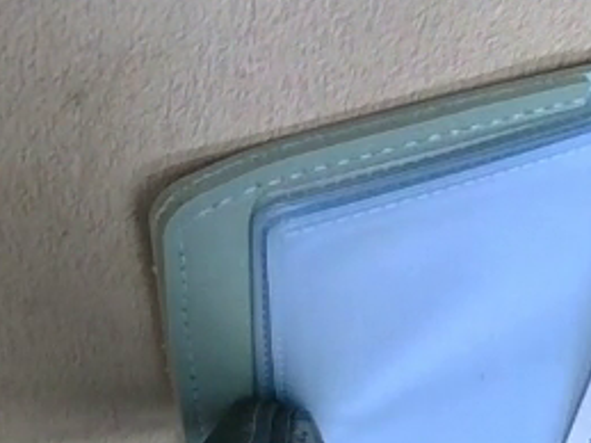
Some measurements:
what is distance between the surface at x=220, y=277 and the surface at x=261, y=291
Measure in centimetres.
~0.6 cm.
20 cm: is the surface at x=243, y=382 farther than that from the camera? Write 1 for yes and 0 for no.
0
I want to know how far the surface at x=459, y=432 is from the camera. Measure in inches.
~6.5 in.
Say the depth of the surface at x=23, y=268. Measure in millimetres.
~114 mm.
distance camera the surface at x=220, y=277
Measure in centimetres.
~12.2 cm.
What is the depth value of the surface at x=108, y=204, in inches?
~4.4 in.
